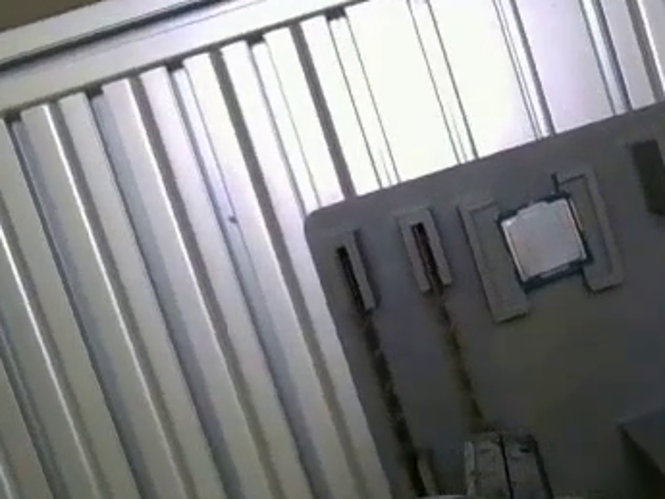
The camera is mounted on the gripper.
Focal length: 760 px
Point 494,203 and point 99,368: distance in inches? Leave out the unit.
Answer: 8.1
Find the distance between point 494,203 and the camera. (Unit: inches) Leave out the unit.
Answer: 13.6
From the camera, how far is point 369,498 in inches? Leave out the unit.
Answer: 14.8
How far does point 189,438 lie from the point of view of this shot in inches? Leave out the unit.
Answer: 15.1
Find the distance between point 559,174 and the camera. (Unit: inches) Leave out the unit.
Answer: 13.4
Camera-to-point 110,101 range in inches? Leave out the unit.
Answer: 14.8
is point 184,440 closer than 30 inches to the camera
Answer: yep
Need depth of point 99,368 from the camera. (Unit: inches) Leave out the unit.
Answer: 15.2
